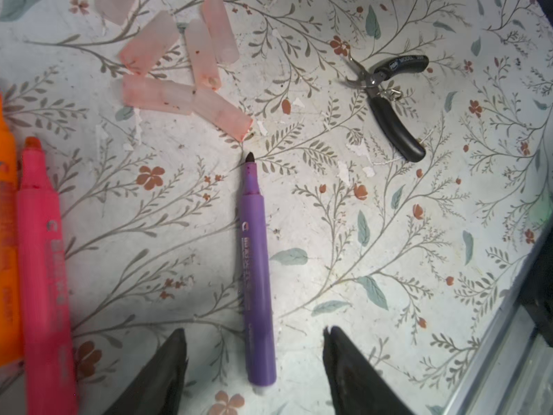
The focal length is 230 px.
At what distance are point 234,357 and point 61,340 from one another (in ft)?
0.261

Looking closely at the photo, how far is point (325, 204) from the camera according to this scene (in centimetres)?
16.4

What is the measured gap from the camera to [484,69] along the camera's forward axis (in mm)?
272

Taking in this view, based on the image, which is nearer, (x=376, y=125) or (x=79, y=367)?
(x=79, y=367)

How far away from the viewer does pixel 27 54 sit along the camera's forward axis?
0.108 meters

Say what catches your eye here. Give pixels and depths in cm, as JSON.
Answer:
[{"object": "purple pen", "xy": [256, 273], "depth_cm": 12.5}]

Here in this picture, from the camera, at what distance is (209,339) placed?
0.121m

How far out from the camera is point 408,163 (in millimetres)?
202

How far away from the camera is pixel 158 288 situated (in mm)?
115

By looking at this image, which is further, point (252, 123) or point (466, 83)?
point (466, 83)

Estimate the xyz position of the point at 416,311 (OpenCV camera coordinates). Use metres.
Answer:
(0.100, 0.071, 0.179)

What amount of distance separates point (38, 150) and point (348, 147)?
0.183 meters

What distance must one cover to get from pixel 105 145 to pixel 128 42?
0.061m

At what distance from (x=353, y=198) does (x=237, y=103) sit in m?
0.101

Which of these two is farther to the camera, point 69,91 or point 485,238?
point 485,238

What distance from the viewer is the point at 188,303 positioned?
120 mm

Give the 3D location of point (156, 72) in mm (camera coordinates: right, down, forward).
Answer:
(-72, -75, 132)

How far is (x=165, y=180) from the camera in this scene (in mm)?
124
